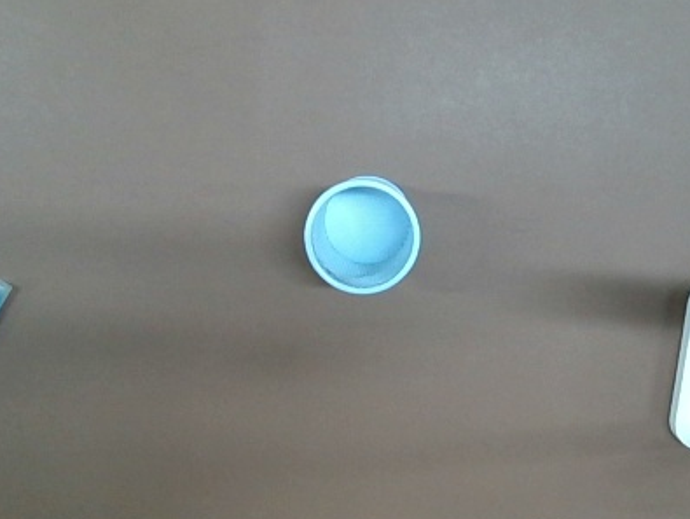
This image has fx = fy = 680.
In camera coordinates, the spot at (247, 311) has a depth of 0.642 m.
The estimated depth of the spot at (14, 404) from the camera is 0.673 m.
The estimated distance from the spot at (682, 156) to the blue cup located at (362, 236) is 0.295 m.
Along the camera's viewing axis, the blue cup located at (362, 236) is 0.612 m out.
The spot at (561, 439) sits 0.642 m from the camera.
